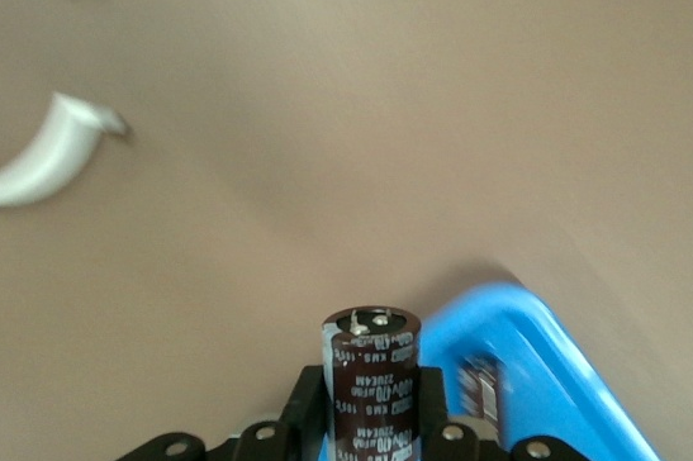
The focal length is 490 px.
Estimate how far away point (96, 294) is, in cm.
34.6
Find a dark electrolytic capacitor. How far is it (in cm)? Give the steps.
Position in the image: (370, 341)
Edge pixels: (330, 395), (416, 395)
Apparent span = 416 − 330 = 86 px
Physical span ≈ 2.5 cm
Depth = focal length × physical span / apparent span = 490 × 2.5 / 86 = 14.2 cm
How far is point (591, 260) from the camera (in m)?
0.327
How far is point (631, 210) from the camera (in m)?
0.323
